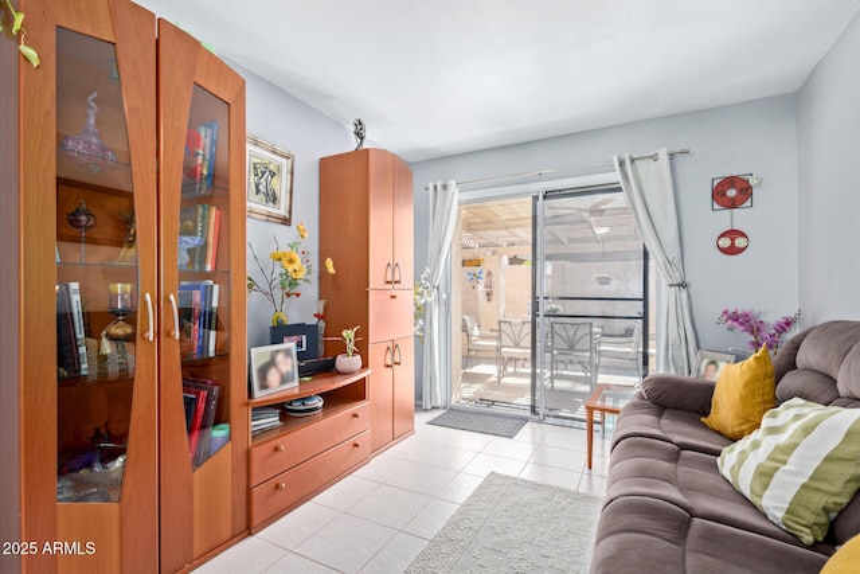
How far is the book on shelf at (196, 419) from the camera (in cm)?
172.1
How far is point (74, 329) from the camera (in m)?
1.358
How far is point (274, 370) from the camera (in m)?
2.176
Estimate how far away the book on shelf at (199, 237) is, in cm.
178.5
